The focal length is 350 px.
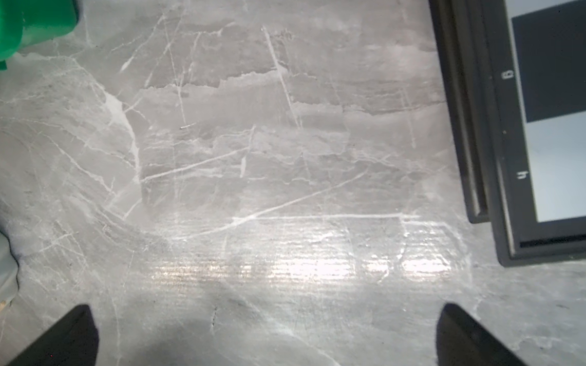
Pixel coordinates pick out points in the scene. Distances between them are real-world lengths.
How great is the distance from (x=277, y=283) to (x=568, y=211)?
14.1cm

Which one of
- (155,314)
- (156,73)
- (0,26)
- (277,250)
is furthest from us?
(155,314)

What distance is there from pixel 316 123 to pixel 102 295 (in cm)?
18.3

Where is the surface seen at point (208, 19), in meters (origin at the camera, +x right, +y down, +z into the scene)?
(-0.045, -0.080, 0.169)

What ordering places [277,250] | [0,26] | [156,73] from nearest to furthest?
[0,26]
[156,73]
[277,250]

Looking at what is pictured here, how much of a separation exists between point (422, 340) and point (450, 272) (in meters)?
0.04

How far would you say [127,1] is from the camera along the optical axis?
17.2cm

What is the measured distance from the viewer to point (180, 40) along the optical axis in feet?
0.57

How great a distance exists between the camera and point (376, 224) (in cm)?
19.2

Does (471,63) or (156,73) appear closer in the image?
(471,63)

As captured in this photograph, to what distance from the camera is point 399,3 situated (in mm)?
155

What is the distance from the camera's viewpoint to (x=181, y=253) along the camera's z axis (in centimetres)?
21.7

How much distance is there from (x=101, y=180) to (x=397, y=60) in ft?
0.60

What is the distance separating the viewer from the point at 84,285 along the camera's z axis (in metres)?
0.24

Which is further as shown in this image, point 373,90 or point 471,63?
point 373,90

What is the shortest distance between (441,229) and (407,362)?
3.05 inches

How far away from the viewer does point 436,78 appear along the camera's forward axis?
16.4 cm

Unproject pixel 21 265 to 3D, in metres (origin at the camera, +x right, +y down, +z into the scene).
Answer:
(-0.195, 0.054, 0.243)

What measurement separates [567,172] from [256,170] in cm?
13.3

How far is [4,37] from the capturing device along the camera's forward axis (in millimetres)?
126

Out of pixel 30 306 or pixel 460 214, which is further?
pixel 30 306

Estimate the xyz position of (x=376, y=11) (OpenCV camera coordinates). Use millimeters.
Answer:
(39, -76, 157)

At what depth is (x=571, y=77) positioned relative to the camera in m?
0.12
